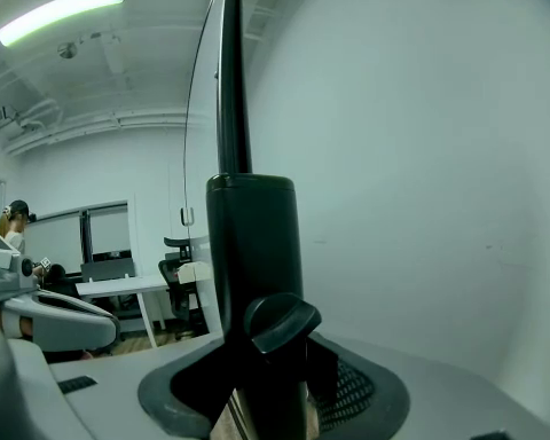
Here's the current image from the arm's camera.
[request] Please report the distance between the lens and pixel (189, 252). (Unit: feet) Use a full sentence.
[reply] From the lens, pixel (189, 252) is about 4.3 feet away.
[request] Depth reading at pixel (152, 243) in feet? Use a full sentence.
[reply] Pixel (152, 243) is at a depth of 6.5 feet.
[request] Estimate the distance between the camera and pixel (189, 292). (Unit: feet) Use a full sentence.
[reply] From the lens, pixel (189, 292) is about 4.8 feet away.
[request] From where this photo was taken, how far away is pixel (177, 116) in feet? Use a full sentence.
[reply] Pixel (177, 116) appears at a camera distance of 6.8 feet.
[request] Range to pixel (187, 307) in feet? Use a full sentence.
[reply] The distance between the camera and pixel (187, 307) comes out to 4.7 feet.
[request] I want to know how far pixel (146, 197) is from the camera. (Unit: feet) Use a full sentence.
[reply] From the lens, pixel (146, 197) is about 6.6 feet away.
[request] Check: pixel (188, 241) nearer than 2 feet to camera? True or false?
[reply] false
